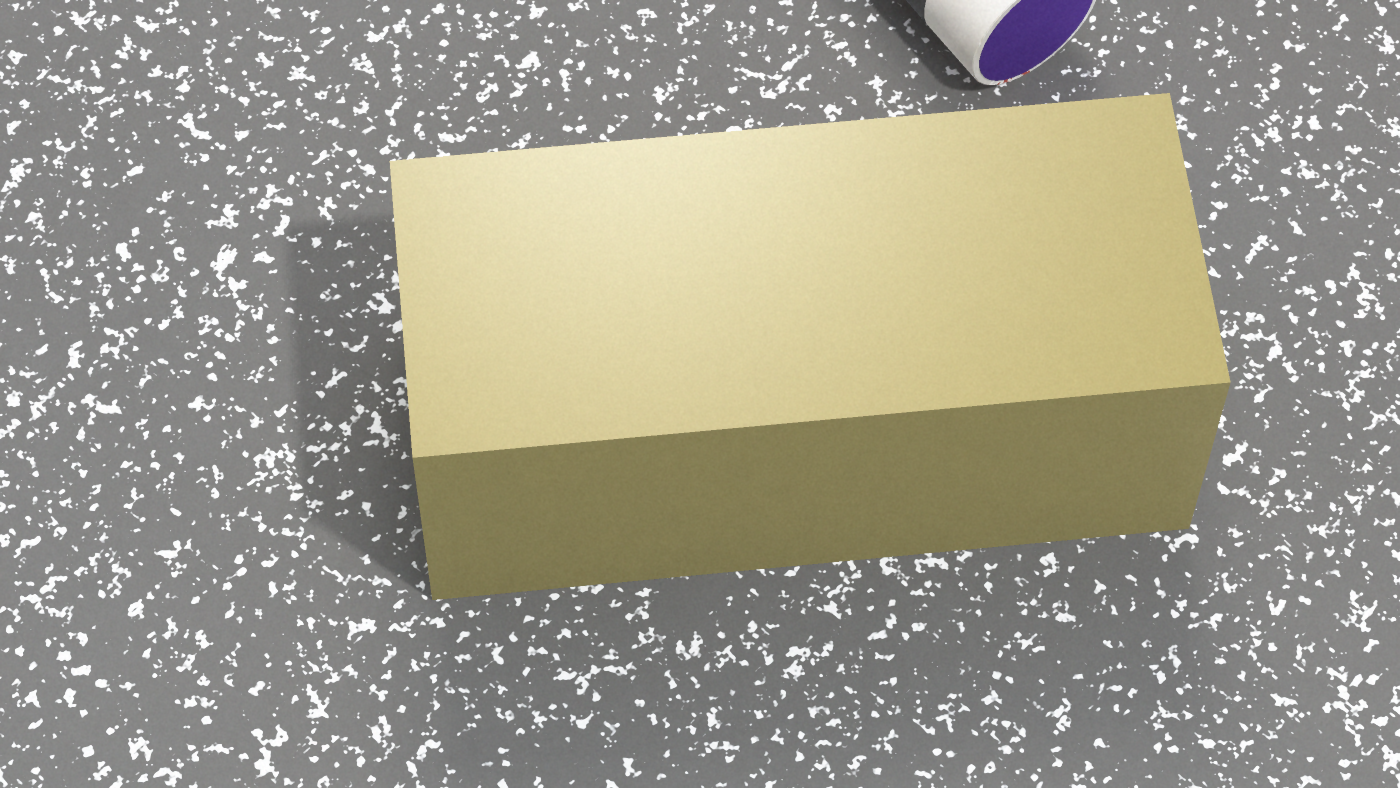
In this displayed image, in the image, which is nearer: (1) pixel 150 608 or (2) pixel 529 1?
(1) pixel 150 608

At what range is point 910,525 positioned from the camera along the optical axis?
1.715 feet

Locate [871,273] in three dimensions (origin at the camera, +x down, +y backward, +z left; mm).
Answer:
(-17, -503, -25)

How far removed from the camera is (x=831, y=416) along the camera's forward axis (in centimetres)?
49.1

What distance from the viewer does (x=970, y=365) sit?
49.5cm

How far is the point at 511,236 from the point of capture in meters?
0.51

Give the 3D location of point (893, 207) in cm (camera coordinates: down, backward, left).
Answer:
(-2.7, -50.8, -2.8)

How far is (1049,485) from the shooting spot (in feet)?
1.69

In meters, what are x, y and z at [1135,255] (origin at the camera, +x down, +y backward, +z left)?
(-0.020, -0.505, -0.063)

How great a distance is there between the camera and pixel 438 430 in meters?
0.49

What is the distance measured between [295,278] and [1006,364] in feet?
0.41

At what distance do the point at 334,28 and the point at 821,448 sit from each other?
0.432 feet

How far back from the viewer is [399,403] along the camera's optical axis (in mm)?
544

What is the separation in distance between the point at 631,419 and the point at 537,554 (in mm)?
37

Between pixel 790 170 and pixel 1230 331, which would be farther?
pixel 1230 331

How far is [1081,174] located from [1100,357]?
3.1cm

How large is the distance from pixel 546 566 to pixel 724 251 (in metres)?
0.06

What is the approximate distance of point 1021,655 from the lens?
1.717 feet

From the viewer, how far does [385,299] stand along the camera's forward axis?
1.815 ft

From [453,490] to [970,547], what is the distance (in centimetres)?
8.4

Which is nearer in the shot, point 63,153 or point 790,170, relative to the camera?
point 790,170
